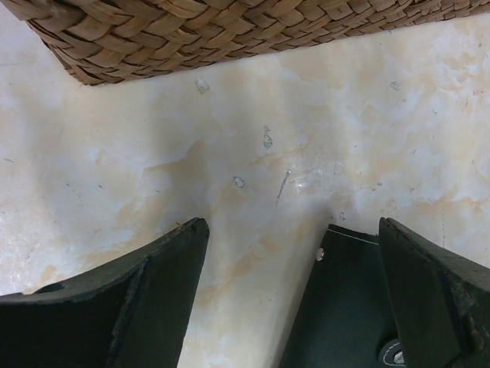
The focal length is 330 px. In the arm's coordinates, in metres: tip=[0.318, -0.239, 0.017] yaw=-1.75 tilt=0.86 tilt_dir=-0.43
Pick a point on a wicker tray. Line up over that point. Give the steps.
Wicker tray: pixel (116, 40)
Going straight down, the gripper lands at: (284, 223)
Error right in the image: about -0.061 m
Error up in the image: about 0.059 m
Image right, in the arm's axes = (cos(yaw), sin(yaw)) = (cos(-1.75), sin(-1.75)) = (-0.178, -0.984)
Image up, in the arm's axes = (-sin(yaw), cos(yaw)) = (0.984, -0.178)
Move = error right * image right + error up * image up = -0.061 * (-0.178, -0.984) + 0.059 * (0.984, -0.178) = (0.069, 0.050) m
New position = tip + move = (0.318, -0.239) + (0.069, 0.050) = (0.387, -0.189) m
Length of the move = sqrt(0.069^2 + 0.050^2) = 0.085 m
Lined up to begin with (within 0.02 m)? 0.085 >= 0.02, so no
